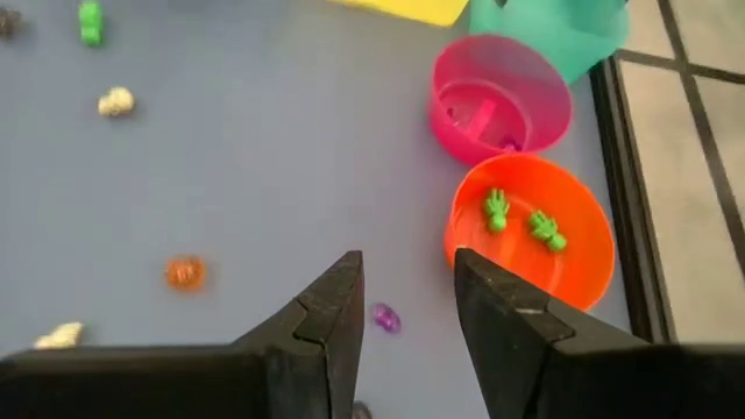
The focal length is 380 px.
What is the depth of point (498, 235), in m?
0.296
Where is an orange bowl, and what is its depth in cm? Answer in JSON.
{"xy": [582, 279], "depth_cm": 26.8}
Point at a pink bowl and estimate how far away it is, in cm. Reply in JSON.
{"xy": [519, 80], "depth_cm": 34.5}
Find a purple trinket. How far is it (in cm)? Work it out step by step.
Pixel: (387, 317)
Endpoints: (373, 306), (400, 332)
Size in the image = sqrt((400 - 373)**2 + (332 - 306)**2) = 37 px
Actual size ~ 2.5 cm
Distance = focal length * actual size / size in the image = 380 * 2.5 / 37 = 25.7 cm
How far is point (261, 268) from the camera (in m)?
0.262
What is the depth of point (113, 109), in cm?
28.3
